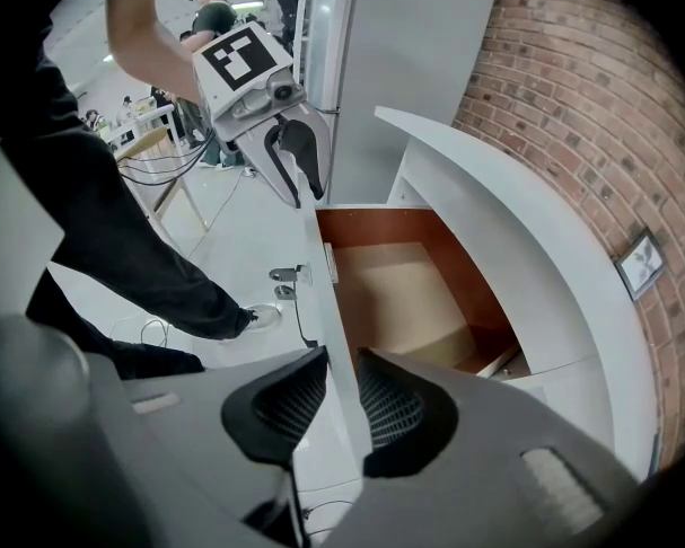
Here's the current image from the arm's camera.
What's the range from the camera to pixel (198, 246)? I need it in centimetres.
84.8 cm

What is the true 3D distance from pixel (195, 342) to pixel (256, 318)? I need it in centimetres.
33.3 cm

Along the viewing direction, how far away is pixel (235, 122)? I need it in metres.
0.114 m

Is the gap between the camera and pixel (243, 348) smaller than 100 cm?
yes

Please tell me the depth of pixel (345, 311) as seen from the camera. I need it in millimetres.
263 mm

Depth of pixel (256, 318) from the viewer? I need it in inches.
25.7 in

